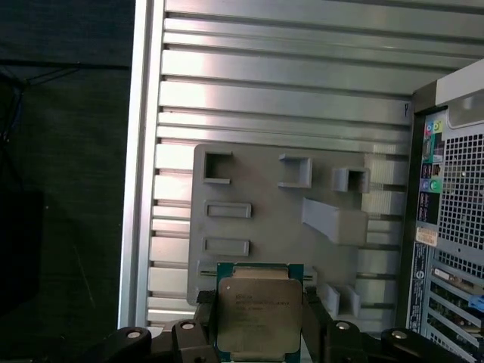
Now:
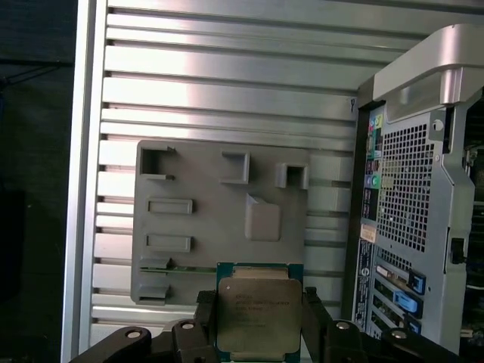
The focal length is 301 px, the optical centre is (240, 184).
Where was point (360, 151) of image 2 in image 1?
[416, 155]
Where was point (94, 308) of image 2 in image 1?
[149, 311]
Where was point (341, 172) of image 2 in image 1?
[394, 176]
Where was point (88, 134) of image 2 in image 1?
[145, 137]
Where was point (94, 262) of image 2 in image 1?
[149, 265]
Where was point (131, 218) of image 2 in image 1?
[187, 222]
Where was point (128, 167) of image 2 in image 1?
[183, 171]
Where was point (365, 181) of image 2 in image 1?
[421, 185]
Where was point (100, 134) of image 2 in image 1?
[157, 138]
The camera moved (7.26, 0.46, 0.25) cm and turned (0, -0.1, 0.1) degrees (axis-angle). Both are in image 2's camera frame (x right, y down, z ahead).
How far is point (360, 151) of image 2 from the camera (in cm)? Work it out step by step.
Match in image 1: (416, 155)
Lens distortion: small
With the camera's turn undone = (416, 155) rotated by (0, 0.1, -0.1) degrees = (417, 155)
Parallax in x = 417 - 360 = 57 px
Pixels from centre = 417 - 240 = 177 px
Depth = (focal length * move right - pixels from centre * move ahead) / parallax = (301 * 7.26 - 177 * 0.25) / 57 = (2185.26 - 44.25) / 57 = 2141.01 / 57 = 37.6 cm
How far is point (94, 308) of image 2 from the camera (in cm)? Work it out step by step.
Match in image 1: (149, 311)
Lens distortion: small
With the camera's turn undone = (149, 311) rotated by (0, 0.1, -0.1) degrees = (150, 311)
Parallax in x = 150 - 94 = 56 px
Pixels from centre = 150 - 240 = -90 px
Depth = (focal length * move right - pixels from centre * move ahead) / parallax = (301 * 7.26 - (-90) * 0.25) / 56 = (2185.26 - (-22.5)) / 56 = 2207.76 / 56 = 39.4 cm
